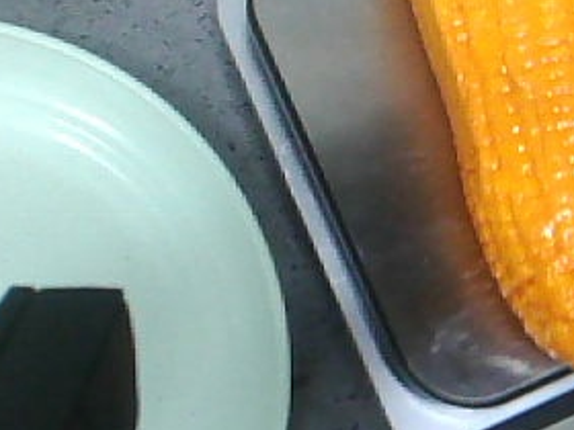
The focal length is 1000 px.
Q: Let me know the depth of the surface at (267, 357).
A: I'd say 262 mm.
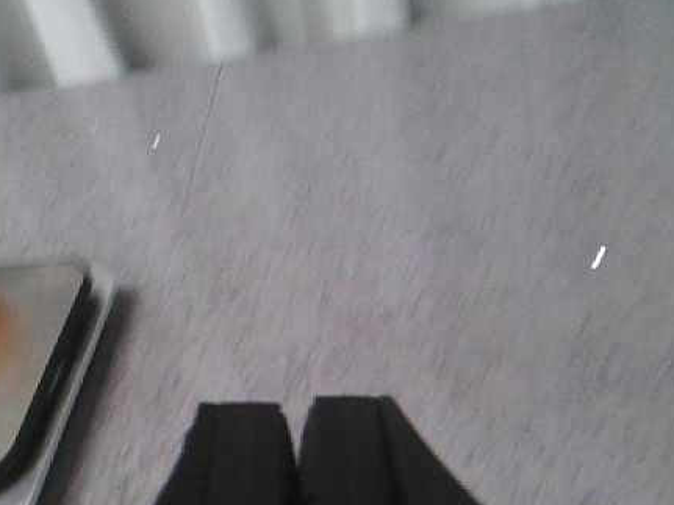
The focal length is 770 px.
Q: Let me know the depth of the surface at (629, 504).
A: I'd say 289 mm.
